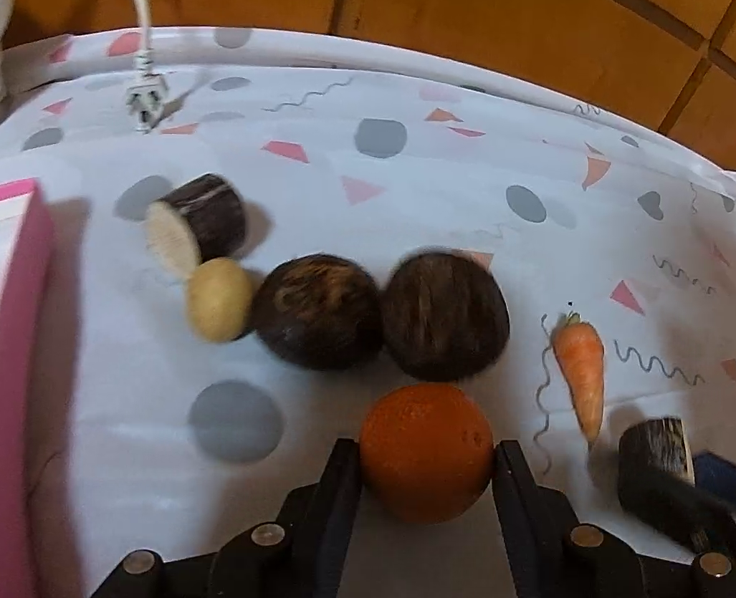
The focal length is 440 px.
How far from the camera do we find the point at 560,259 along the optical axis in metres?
0.238

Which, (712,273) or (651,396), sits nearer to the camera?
(651,396)

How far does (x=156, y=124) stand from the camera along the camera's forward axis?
0.812ft

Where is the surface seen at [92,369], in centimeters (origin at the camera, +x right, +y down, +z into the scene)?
(-9.9, 2.2, 13.3)

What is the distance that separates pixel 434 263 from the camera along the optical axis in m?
0.139

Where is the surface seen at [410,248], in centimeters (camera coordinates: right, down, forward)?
(2.1, -2.5, 21.2)

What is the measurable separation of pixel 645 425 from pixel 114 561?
0.189 metres

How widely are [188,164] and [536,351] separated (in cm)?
19.4

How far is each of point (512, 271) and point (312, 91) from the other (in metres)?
0.197

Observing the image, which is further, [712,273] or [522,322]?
[712,273]

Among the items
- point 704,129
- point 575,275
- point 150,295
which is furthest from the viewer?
point 704,129

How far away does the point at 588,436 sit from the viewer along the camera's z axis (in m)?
0.158

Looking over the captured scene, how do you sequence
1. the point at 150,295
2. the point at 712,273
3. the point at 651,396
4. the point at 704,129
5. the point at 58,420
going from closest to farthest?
the point at 58,420 → the point at 150,295 → the point at 651,396 → the point at 712,273 → the point at 704,129

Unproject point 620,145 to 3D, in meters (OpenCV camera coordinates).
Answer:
(0.257, -0.168, 0.386)

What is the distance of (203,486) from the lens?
0.384 feet

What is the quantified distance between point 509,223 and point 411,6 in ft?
0.743

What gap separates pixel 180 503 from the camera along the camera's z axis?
0.112 m

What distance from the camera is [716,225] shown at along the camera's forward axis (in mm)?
330

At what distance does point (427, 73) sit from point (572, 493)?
1.129ft

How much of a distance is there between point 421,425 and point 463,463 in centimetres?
1.5

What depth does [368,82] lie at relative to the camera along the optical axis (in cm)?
31.8

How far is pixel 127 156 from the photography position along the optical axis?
0.206 m

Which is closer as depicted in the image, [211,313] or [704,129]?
[211,313]
